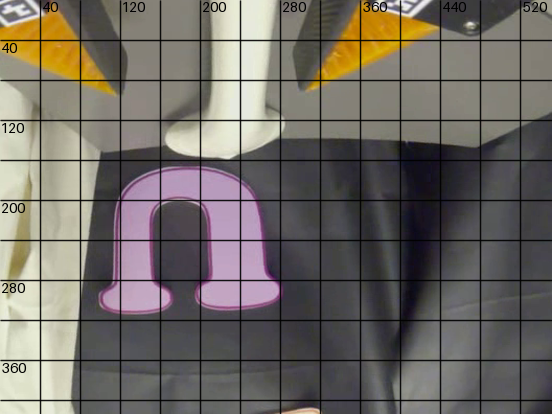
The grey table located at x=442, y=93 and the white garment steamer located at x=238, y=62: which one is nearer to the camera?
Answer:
Looking at the grey table located at x=442, y=93 and the white garment steamer located at x=238, y=62, the camera sits closer to the white garment steamer.
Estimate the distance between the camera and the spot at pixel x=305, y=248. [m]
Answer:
The depth at the spot at pixel x=305, y=248 is 0.637 meters.
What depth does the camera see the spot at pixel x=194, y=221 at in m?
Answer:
The z-distance from the camera to the spot at pixel x=194, y=221 is 0.610 meters.
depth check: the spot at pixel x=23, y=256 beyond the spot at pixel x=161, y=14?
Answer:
Yes.
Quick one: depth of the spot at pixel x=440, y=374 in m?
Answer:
Relative to the camera, the spot at pixel x=440, y=374 sits at a depth of 0.479 meters.
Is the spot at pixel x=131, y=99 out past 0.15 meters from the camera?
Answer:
Yes.
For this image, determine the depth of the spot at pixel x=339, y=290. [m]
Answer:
The camera sees the spot at pixel x=339, y=290 at a depth of 0.613 meters.
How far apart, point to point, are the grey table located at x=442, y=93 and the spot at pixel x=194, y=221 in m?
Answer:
The distance separating the grey table located at x=442, y=93 and the spot at pixel x=194, y=221 is roughly 0.473 meters.
